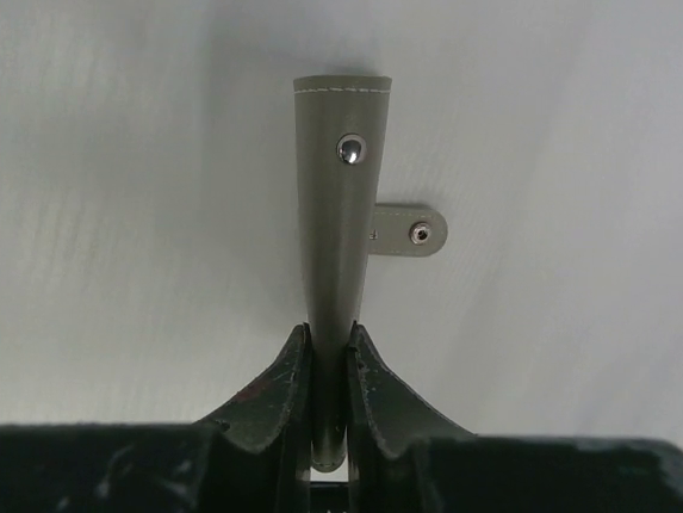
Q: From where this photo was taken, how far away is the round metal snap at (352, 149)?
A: Around 4.3 in.
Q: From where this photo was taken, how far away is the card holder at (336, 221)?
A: Around 4.5 in.
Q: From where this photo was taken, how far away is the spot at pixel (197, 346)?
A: Around 7.4 in.
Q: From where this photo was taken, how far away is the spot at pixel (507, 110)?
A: Around 7.6 in.
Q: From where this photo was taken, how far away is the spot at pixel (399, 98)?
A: Around 7.0 in.
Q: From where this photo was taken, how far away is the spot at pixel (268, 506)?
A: Around 2.1 in.
